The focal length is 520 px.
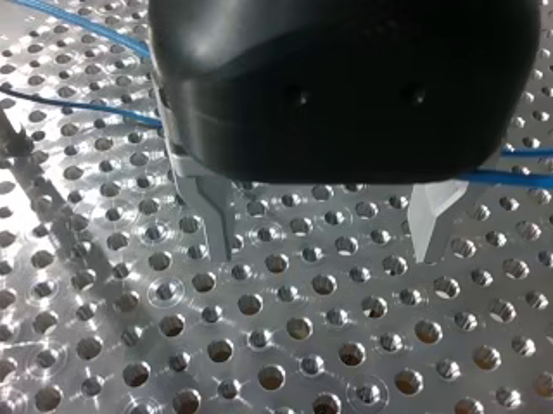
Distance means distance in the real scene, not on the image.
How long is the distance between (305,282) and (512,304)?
7.5 centimetres

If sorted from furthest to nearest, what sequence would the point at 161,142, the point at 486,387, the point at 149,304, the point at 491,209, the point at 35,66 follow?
the point at 35,66, the point at 161,142, the point at 491,209, the point at 149,304, the point at 486,387

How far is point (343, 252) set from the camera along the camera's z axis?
20.8cm

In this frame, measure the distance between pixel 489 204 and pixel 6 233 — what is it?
0.197 m

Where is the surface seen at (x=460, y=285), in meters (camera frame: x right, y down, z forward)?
(0.068, 0.029, 0.193)

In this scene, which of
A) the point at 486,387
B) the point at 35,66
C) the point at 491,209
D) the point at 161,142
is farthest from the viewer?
the point at 35,66

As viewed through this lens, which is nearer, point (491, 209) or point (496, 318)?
point (496, 318)

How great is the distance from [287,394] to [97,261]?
9.0cm

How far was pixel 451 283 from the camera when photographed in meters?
0.195

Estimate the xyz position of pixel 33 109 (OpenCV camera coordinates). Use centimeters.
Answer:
(-11.8, -4.7, 26.0)

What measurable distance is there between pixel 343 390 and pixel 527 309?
2.92 inches

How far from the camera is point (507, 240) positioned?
0.672 feet

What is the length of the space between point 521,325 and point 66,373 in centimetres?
15.7

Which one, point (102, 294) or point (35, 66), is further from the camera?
point (35, 66)

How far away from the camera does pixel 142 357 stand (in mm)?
179

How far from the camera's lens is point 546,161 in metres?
0.231

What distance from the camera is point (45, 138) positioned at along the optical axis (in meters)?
0.247

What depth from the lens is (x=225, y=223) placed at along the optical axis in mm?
156

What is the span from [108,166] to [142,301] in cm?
7.3

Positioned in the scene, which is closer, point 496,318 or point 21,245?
point 496,318

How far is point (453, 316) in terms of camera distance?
7.31 inches

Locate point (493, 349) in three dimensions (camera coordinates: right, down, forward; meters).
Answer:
(0.074, 0.049, 0.178)

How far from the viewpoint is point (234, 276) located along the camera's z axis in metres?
0.199
